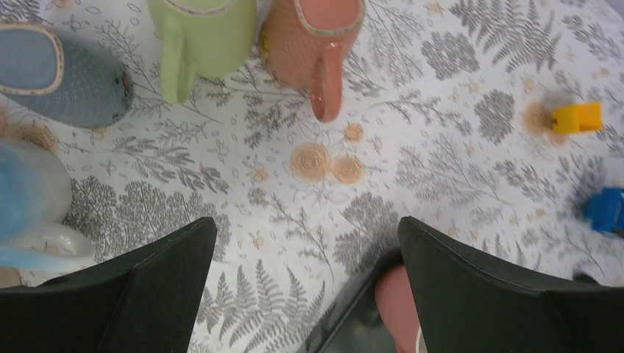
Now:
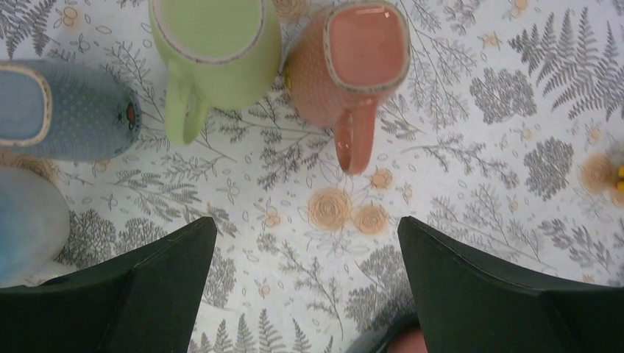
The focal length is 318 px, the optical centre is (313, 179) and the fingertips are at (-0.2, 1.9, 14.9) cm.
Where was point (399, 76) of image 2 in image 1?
[358, 19]
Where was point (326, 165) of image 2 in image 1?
[304, 123]
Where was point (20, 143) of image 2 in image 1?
[36, 91]
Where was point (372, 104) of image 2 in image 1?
[338, 49]
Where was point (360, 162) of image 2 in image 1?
[333, 110]
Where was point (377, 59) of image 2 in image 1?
[337, 6]
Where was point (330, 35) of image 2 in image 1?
out of view
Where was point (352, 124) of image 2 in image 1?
[323, 73]
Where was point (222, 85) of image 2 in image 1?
[210, 40]
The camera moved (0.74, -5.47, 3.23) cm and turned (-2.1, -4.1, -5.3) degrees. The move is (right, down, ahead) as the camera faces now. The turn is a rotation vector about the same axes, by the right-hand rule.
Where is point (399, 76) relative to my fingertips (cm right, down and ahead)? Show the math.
Match in image 1: (358, 19)
Lens distortion: small
Corrected for the turn = (358, 19) rotated by (2.1, 4.1, 5.3) degrees = (398, 8)
Disparity in y = 8 - 76 = -68 px
Pixels from centre = 8 - 179 = -171 px
Depth = (focal length * move down - pixels from centre * move ahead) / disparity = (318 * (-5.47) - (-171) * 3.23) / (-68) = (-1739.46 - (-552.33)) / (-68) = -1187.13 / (-68) = 17.5 cm
Right of the camera = (x - centre x) * depth / focal length = (399 - 313) * 17.5 / 318 = 4.7 cm
Down from the camera = (y - centre y) * depth / focal length = (76 - 179) * 17.5 / 318 = -5.7 cm
Offset = (right, down, depth) - fingertips = (4.7, -5.7, 17.5) - (-0.2, 1.9, 14.9) = (4.9, -7.6, 2.6) cm
Between the fingers? no
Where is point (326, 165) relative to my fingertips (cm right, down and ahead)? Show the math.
Match in image 1: (304, 123)
Lens distortion: small
Corrected for the turn = (304, 123) rotated by (2.1, 4.1, 5.3) degrees = (333, 111)
Disparity in y = 111 - 165 = -54 px
Pixels from centre = 111 - 179 = -68 px
Depth = (focal length * move down - pixels from centre * move ahead) / disparity = (318 * (-5.47) - (-68) * 3.23) / (-54) = (-1739.46 - (-219.64)) / (-54) = -1519.82 / (-54) = 28.1 cm
Right of the camera = (x - centre x) * depth / focal length = (326 - 313) * 28.1 / 318 = 1.1 cm
Down from the camera = (y - centre y) * depth / focal length = (165 - 179) * 28.1 / 318 = -1.2 cm
Offset = (right, down, depth) - fingertips = (1.1, -1.2, 28.1) - (-0.2, 1.9, 14.9) = (1.3, -3.1, 13.2) cm
Between the fingers? no
